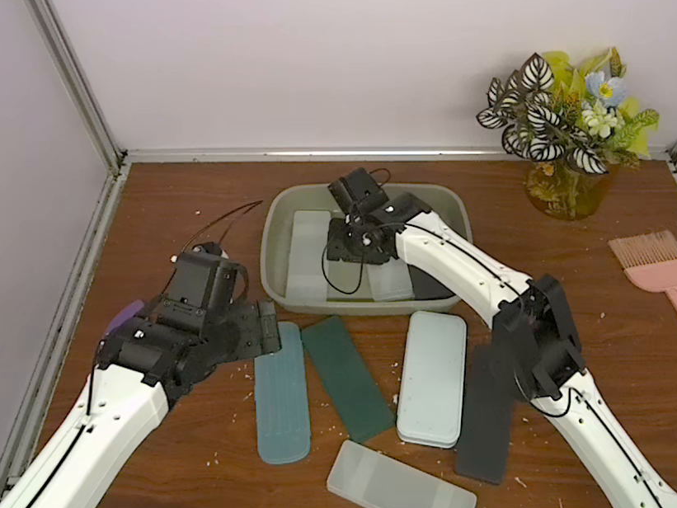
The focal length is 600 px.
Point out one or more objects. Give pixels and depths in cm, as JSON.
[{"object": "dark green pencil case", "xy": [359, 405], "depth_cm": 89.9}, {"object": "translucent pencil case front", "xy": [412, 498], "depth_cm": 80.4}, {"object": "artificial plant in vase", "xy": [573, 125], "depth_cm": 93.1}, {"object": "pink comb brush", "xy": [655, 262], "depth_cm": 106.2}]
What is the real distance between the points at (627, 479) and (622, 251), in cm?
49.0
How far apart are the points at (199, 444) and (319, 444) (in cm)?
17.5
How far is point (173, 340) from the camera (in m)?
0.552
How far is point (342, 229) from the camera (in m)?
0.962
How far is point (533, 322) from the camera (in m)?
0.723
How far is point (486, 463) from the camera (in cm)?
84.4
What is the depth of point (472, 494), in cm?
79.5
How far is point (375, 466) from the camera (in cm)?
83.1
